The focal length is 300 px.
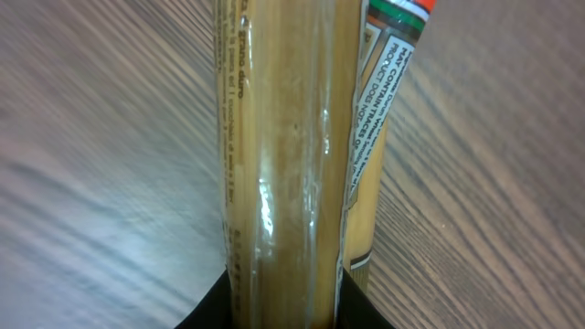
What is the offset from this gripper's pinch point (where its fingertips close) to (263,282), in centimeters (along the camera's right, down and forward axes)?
(-0.6, -0.6, -2.4)

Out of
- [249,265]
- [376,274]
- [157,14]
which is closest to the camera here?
[249,265]

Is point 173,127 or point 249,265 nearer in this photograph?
point 249,265

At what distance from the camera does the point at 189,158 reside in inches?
6.02

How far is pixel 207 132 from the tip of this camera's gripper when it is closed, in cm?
8.7

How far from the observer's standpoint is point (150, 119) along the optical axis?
15.0 centimetres

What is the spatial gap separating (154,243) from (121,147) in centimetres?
5.3

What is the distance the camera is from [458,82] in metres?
0.153

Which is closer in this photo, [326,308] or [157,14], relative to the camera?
[326,308]

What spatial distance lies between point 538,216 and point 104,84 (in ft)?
0.794

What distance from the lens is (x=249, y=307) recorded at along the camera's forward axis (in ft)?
0.234

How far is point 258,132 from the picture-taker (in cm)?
6.7

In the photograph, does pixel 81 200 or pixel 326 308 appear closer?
pixel 326 308

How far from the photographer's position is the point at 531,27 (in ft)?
0.496

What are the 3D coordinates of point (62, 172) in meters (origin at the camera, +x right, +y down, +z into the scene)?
(-0.117, 0.005, 0.151)

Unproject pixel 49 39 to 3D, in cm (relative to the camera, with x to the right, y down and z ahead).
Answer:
(-11.7, -6.0, 14.3)

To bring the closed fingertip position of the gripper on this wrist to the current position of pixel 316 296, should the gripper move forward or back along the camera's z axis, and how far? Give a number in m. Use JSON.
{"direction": "back", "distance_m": 0.022}

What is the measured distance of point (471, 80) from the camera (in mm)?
153

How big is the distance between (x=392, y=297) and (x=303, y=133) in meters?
0.140

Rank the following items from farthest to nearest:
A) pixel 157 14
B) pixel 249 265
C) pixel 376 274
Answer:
pixel 376 274
pixel 157 14
pixel 249 265

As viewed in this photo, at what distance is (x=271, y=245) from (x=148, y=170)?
109 mm

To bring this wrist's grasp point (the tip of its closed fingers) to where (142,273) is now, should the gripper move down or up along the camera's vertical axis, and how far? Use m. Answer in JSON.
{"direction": "down", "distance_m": 0.025}

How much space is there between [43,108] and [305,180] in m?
0.153

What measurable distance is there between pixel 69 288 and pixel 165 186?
0.078 metres

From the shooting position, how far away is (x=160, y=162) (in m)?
0.153

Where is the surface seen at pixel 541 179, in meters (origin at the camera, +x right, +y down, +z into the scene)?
(0.138, 0.009, 0.161)

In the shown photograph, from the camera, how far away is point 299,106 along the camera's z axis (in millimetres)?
67
